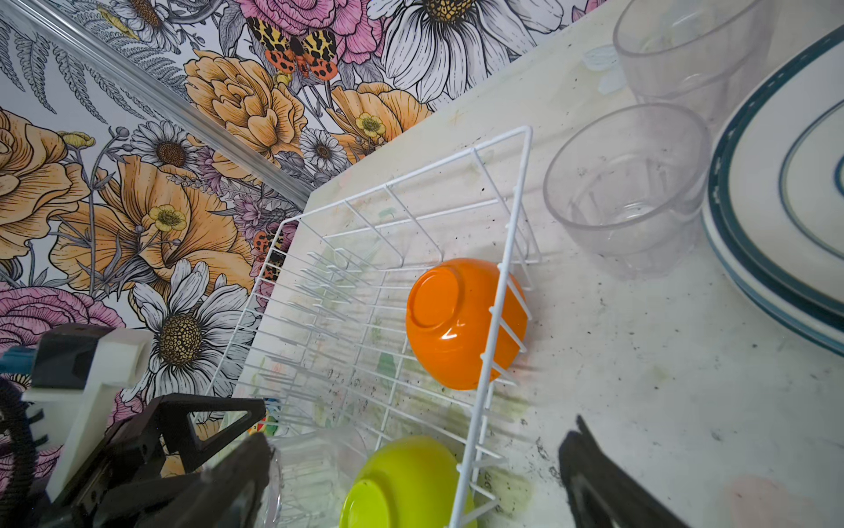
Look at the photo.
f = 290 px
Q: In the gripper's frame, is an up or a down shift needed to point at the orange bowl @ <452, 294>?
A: Down.
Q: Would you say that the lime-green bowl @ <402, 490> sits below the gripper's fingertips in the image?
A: Yes.
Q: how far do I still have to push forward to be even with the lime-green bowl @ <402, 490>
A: Approx. 2.4 in.
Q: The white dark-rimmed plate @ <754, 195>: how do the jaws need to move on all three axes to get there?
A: 7.8 in right, then 2.1 in up, then 4.3 in forward.
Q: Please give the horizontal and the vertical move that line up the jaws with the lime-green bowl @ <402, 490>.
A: 0.2 in left, then 5.0 in down.
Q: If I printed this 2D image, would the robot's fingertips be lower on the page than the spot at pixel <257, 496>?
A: No.
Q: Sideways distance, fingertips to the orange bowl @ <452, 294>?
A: 1.3 in right.
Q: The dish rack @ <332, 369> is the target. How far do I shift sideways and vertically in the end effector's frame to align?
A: 4.6 in left, then 8.9 in down.
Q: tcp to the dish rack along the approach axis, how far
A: Approx. 11.1 in.
